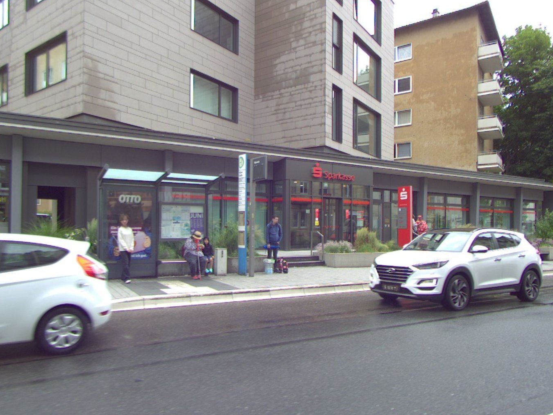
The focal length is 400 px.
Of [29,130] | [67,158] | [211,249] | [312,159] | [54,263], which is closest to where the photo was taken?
[54,263]

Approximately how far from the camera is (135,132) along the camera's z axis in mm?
13965

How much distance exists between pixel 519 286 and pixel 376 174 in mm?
13022

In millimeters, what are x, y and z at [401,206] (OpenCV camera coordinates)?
(5284, -48, 17759)

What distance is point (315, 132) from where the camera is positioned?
66.9 feet

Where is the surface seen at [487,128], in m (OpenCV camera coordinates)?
(16.39, -5.87, 33.08)

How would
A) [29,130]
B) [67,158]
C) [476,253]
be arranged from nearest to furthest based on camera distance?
[476,253]
[29,130]
[67,158]

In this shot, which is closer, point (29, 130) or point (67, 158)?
point (29, 130)

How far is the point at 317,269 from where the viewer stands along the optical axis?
1324 cm

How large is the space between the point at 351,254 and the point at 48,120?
11310 mm

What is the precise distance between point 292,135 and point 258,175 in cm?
1012

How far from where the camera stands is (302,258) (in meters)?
14.8

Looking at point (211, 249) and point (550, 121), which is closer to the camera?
point (211, 249)

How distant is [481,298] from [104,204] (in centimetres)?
913

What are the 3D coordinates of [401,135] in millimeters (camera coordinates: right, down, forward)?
(10630, -5957, 35793)

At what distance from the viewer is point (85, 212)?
14051 millimetres

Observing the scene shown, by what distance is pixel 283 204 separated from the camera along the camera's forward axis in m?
17.6

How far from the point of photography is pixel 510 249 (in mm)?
9421

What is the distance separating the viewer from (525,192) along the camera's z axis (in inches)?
1211

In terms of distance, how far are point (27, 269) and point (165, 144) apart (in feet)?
35.9

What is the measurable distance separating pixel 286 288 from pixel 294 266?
3.76 metres

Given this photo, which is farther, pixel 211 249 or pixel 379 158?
pixel 379 158

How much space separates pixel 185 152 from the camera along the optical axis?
632 inches
